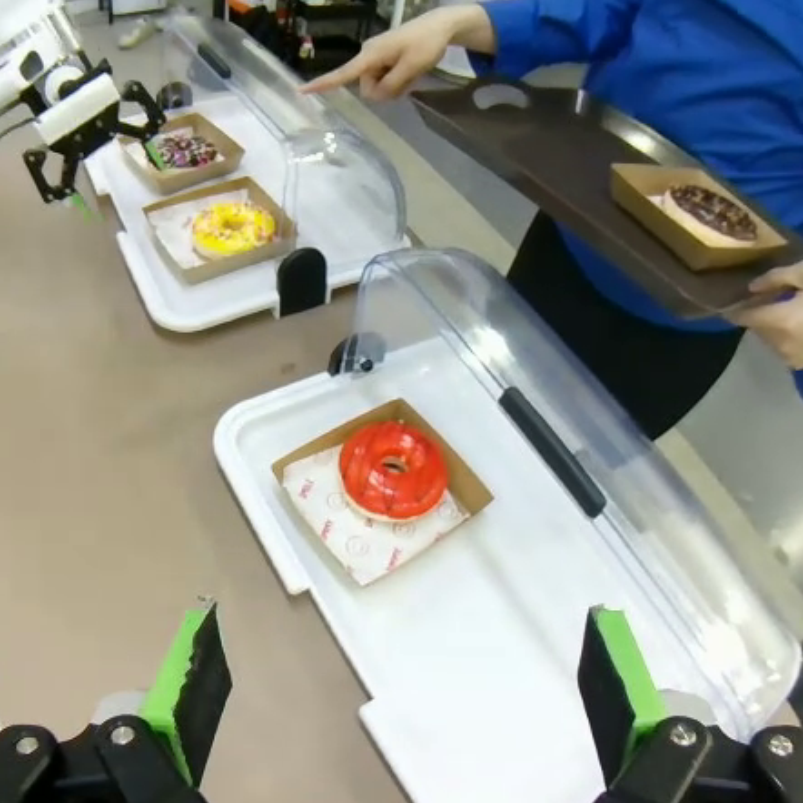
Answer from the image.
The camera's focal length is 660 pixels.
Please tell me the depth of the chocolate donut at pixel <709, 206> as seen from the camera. 470 millimeters
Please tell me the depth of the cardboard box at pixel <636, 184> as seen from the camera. 476 millimeters
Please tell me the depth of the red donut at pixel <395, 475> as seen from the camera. 539 millimeters
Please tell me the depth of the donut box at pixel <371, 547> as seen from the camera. 530 millimeters
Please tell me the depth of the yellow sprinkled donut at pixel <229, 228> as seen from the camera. 701 millimeters
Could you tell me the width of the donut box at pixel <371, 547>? 136 millimeters
